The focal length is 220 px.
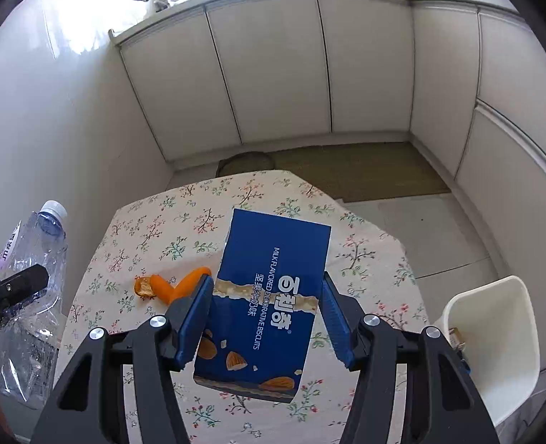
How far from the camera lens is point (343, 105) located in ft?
2.61

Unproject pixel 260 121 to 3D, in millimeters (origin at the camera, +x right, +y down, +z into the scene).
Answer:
(-49, -422, 858)

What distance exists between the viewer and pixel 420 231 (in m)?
0.59

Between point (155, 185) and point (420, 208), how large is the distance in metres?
1.08

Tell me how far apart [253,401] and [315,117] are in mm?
940

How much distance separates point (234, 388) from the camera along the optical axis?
82 millimetres

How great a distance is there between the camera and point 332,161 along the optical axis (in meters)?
0.89

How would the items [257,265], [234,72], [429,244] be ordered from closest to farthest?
[257,265]
[429,244]
[234,72]

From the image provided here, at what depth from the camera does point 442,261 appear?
504 millimetres

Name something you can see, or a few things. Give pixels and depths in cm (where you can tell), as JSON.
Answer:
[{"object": "biscuit box", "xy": [269, 302], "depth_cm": 9.9}, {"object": "floral tablecloth", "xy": [155, 231], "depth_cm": 37.6}, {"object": "orange peel", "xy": [170, 290], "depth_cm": 27.2}, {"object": "white bin", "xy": [491, 345]}]

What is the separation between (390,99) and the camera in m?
0.75

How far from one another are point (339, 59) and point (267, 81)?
0.30 meters

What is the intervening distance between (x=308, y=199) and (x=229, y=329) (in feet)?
1.04

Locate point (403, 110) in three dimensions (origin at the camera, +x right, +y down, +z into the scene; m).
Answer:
(0.596, -0.505, 0.778)

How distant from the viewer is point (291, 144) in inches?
37.99

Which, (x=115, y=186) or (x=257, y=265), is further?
(x=115, y=186)

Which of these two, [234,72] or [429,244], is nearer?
[429,244]

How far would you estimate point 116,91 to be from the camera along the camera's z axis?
22.93 inches
